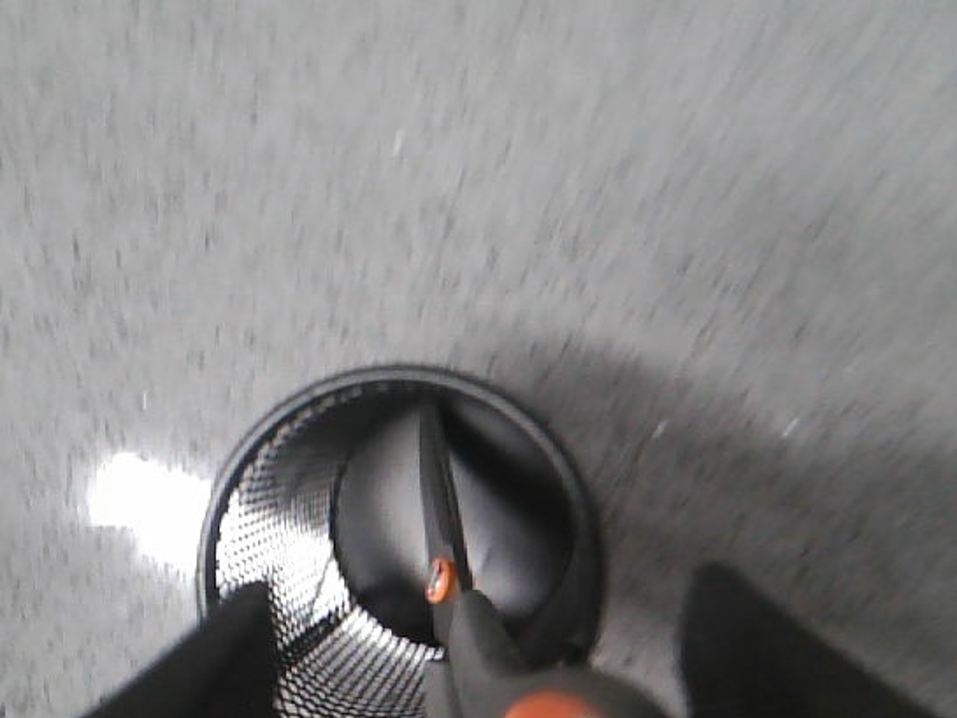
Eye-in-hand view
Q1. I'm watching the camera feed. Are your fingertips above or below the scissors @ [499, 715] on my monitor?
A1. above

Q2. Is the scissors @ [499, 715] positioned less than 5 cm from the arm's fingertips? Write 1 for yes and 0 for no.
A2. 1

